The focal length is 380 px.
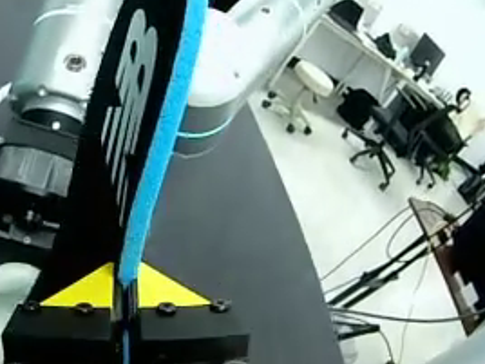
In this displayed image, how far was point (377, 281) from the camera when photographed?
52.85 inches

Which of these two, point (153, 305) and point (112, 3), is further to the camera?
point (112, 3)

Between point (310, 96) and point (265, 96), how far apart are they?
57.2 cm

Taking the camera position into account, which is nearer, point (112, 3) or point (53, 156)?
point (53, 156)

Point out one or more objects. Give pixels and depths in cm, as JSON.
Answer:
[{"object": "insole", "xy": [141, 111], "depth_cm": 10.1}]

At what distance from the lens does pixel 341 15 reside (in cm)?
313.0

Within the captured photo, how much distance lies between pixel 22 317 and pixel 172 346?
0.034m

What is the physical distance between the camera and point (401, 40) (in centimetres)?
384.1

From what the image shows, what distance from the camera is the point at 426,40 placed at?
3740 millimetres

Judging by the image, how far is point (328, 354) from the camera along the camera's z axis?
1.551 feet

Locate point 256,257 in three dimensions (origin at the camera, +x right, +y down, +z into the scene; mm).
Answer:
(21, 102, 511)

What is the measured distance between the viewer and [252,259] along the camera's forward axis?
50.4 centimetres

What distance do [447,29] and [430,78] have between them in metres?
0.726

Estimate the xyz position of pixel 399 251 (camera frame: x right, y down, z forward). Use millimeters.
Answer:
(1173, 524, 2627)

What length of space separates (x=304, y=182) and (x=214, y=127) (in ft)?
6.904

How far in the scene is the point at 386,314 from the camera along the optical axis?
2060mm

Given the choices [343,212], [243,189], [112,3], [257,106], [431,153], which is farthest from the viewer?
[431,153]

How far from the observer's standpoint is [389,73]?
12.344ft
